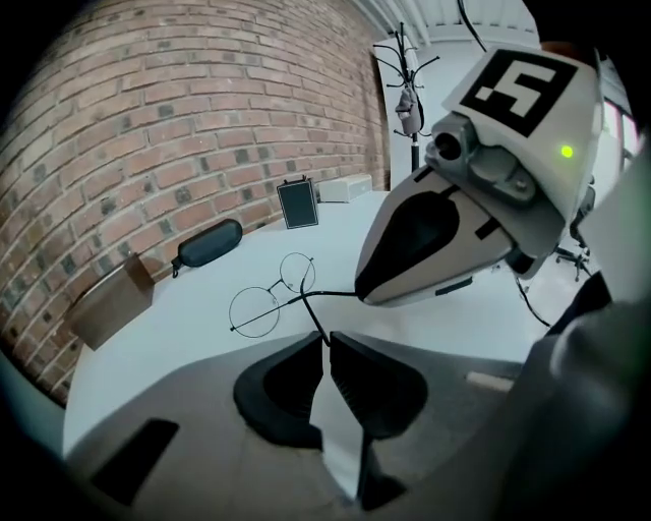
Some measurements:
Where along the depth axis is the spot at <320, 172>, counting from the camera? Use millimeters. 643 millimeters
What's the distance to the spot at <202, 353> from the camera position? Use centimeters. 13.0 centimeters
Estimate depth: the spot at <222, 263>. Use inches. 12.0 inches
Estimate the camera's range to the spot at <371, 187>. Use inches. 27.7 inches
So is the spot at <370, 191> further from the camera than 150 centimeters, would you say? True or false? false
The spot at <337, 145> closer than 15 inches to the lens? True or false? false
